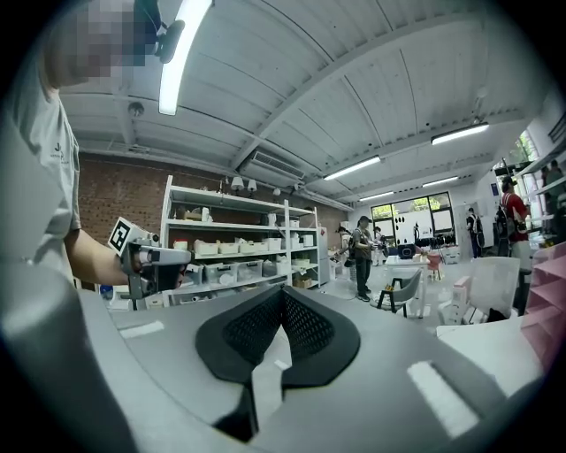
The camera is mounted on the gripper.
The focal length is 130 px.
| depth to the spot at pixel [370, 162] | 211.0cm |
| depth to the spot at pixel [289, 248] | 252.3cm |
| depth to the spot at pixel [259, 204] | 232.6cm |
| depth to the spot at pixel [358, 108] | 139.8cm |
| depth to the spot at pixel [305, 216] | 397.0cm |
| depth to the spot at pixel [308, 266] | 276.6cm |
